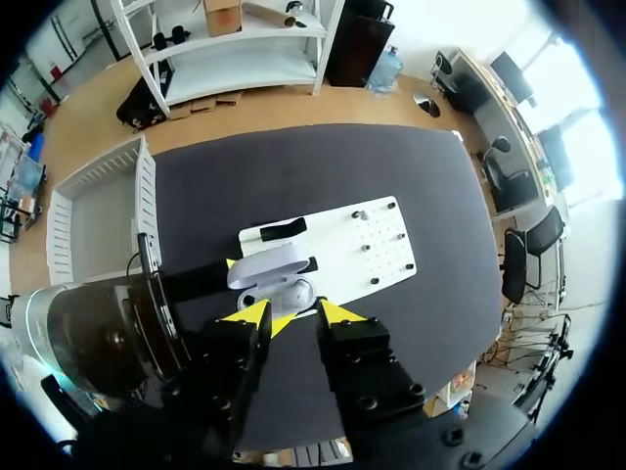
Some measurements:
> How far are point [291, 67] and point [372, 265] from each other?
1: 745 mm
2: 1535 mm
2
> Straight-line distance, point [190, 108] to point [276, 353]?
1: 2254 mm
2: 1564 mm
2
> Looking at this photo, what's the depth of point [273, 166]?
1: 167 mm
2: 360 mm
2
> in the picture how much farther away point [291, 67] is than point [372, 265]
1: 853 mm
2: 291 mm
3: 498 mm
1
